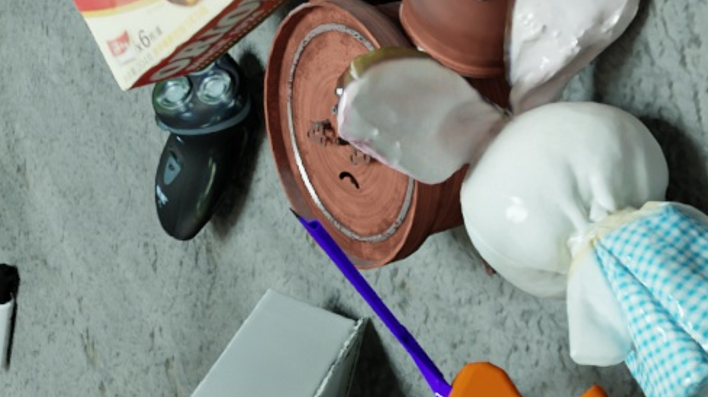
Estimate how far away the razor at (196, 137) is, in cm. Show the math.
Opposite edges: (189, 74), (193, 237)
True span across the line of sight ≈ 9.5 cm
Span in the image = √((193 - 189)² + (237 - 74)²) = 163 px
Focal length ≈ 1330 px
Depth = focal length × true span / span in the image = 1330 × 9.5 / 163 = 77.5 cm
